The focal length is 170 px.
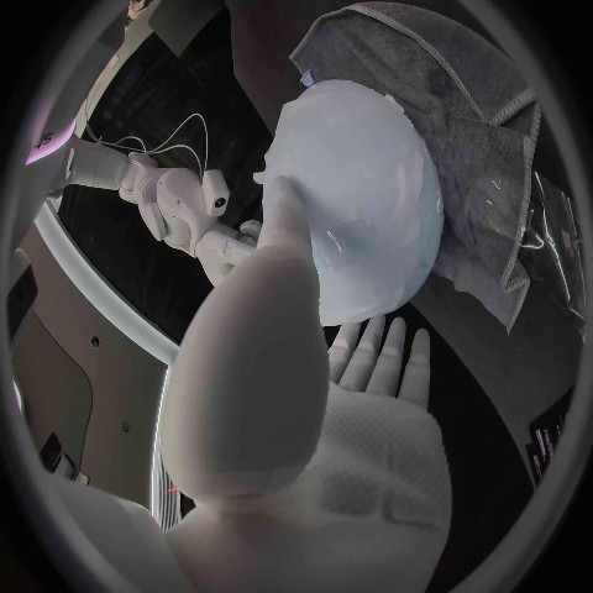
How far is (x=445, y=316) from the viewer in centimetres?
21.4

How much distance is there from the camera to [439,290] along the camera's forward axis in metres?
0.21

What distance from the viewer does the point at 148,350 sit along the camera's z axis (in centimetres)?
113.2
